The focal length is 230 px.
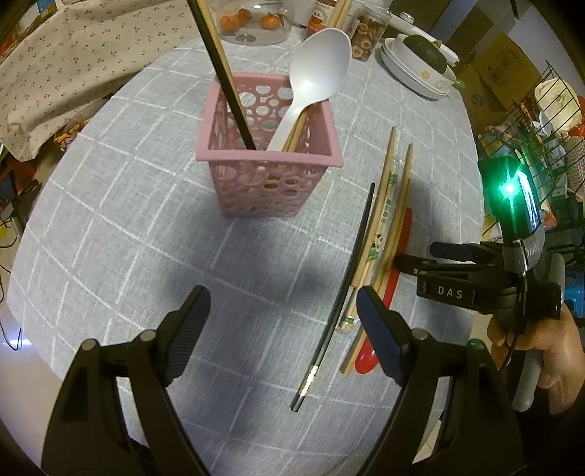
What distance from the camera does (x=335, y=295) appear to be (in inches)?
7.79

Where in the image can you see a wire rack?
[540, 121]

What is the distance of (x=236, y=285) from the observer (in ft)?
0.60

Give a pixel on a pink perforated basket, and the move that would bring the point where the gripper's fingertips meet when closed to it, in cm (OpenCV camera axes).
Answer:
(268, 161), offset (-0.7, -7.0, -2.1)

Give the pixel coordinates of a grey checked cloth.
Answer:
[128,219]

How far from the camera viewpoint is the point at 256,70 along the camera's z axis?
0.851ft

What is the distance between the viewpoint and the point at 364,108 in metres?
0.28

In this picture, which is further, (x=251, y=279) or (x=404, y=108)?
(x=404, y=108)

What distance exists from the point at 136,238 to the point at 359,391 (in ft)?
0.86

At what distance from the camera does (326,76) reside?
113 mm

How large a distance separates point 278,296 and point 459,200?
1.024ft

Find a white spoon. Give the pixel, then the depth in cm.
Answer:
(318, 59), 10.6 cm

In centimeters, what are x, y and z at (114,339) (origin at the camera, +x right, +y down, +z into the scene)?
(-15.4, 10.0, 14.6)

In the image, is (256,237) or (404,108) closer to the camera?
(256,237)

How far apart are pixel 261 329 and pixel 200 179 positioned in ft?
0.48

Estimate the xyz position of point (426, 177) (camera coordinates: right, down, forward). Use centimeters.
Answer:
(20.4, -7.5, 26.4)

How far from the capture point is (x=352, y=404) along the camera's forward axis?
0.17m

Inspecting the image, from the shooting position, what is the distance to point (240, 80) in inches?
4.98

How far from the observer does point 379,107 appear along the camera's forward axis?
28.4cm

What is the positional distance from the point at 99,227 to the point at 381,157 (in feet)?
1.09

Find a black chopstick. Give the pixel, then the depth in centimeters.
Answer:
[227,80], 11.6 centimeters
